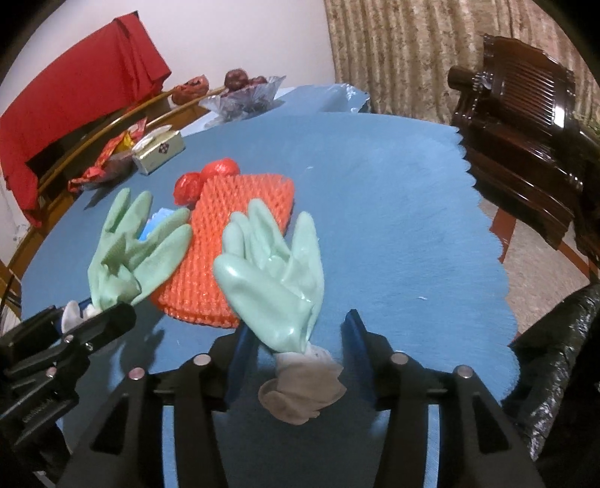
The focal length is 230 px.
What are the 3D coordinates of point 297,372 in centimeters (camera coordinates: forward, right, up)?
(10.0, -0.1, -5.5)

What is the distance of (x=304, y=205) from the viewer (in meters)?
0.220

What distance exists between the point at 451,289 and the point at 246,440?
162 millimetres

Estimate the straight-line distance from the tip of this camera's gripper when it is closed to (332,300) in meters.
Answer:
0.029

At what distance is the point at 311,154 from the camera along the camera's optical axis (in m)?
0.293

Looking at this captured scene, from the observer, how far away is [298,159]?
0.952 ft

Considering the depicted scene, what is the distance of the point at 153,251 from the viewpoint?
0.152 m

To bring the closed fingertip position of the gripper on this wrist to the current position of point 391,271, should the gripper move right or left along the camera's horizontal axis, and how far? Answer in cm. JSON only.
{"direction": "right", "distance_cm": 6.4}

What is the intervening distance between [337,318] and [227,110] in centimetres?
63.0

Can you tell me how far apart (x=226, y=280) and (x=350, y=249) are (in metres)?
0.104

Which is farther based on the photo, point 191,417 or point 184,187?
point 184,187

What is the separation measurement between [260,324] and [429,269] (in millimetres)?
124

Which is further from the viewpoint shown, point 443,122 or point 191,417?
point 443,122

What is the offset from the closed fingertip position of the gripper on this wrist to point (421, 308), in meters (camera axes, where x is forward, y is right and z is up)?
(0.002, 0.077, 0.003)

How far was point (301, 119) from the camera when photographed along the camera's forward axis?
0.377m

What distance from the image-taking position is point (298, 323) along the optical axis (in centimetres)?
10.2

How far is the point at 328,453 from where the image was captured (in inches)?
3.42

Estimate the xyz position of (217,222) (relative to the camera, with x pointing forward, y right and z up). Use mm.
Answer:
(184, -69, 28)

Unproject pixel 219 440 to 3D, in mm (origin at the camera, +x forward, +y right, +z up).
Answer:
(97, -47, -108)

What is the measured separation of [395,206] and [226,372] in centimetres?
19.2

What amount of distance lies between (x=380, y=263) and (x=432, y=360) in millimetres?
78

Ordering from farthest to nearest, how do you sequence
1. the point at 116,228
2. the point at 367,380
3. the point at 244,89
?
the point at 244,89 → the point at 116,228 → the point at 367,380

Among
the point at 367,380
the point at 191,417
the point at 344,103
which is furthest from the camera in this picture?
the point at 344,103

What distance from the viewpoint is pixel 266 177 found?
8.45 inches

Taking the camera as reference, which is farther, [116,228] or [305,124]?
[305,124]

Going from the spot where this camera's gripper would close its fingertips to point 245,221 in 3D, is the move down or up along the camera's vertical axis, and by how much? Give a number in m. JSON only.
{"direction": "up", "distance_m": 0.059}

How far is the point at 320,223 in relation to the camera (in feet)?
0.653
